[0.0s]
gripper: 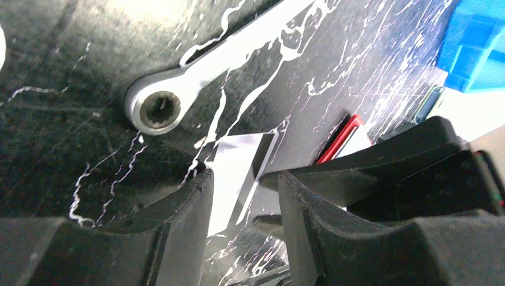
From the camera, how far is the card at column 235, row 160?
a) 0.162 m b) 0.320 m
a) 0.162 m
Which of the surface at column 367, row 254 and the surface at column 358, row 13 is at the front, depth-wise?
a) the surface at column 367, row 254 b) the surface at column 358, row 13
a) the surface at column 367, row 254
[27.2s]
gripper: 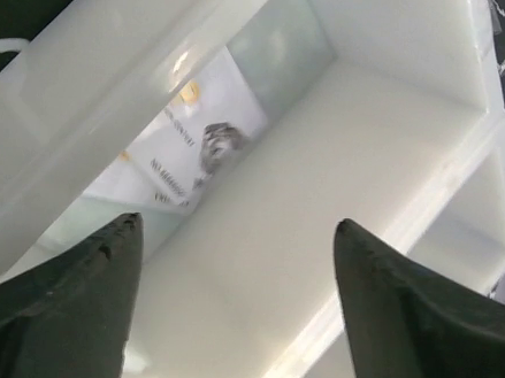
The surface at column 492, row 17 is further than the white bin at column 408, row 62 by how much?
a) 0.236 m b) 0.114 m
b) 0.114 m
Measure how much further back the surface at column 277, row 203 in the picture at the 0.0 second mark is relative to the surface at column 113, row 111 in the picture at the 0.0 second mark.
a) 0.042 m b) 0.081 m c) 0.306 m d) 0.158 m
d) 0.158 m
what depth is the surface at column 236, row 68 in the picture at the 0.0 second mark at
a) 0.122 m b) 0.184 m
a) 0.122 m
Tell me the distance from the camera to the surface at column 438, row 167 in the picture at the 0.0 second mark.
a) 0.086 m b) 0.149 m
b) 0.149 m
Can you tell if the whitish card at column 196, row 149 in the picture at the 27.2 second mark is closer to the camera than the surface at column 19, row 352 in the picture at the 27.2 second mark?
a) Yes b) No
b) No
